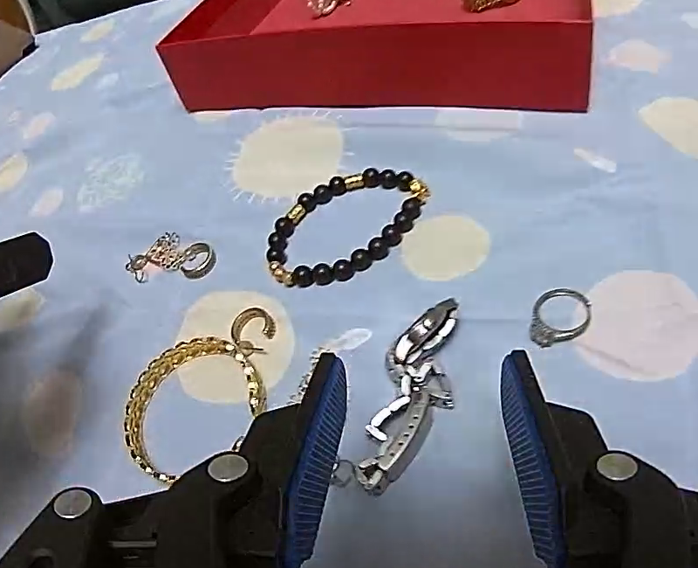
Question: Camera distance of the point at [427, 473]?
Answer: Looks like 15.7 cm.

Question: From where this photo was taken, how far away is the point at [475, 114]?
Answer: 24.6 cm from the camera.

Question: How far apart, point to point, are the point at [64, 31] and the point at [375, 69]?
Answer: Straight line: 51.0 cm.

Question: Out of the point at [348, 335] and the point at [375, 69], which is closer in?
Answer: It looks like the point at [348, 335] is nearer.

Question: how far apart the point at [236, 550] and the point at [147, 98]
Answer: approx 35.0 cm

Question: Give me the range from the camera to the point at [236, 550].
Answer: 7.0 cm or so.

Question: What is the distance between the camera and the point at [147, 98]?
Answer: The point at [147, 98] sits about 34.9 cm away.

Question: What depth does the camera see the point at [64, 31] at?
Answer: Around 54.1 cm.

